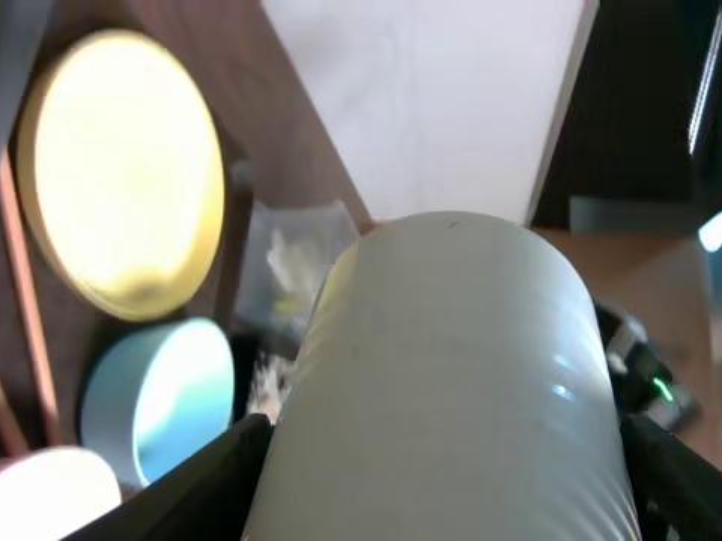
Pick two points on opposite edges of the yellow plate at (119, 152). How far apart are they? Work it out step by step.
Real span: about 18.1 cm
Edge pixels: (77, 44), (167, 312)
Span in the image = sqrt((167 - 77)^2 + (312 - 44)^2) = 283 px
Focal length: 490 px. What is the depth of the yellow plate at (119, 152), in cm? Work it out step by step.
Distance = focal length * real span / span in the image = 490 * 18.1 / 283 = 31.3 cm
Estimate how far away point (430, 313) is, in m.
0.082
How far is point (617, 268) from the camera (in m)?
1.122
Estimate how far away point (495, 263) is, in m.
0.092
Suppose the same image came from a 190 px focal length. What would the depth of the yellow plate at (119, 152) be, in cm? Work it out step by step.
Distance = focal length * real span / span in the image = 190 * 18.1 / 283 = 12.2 cm
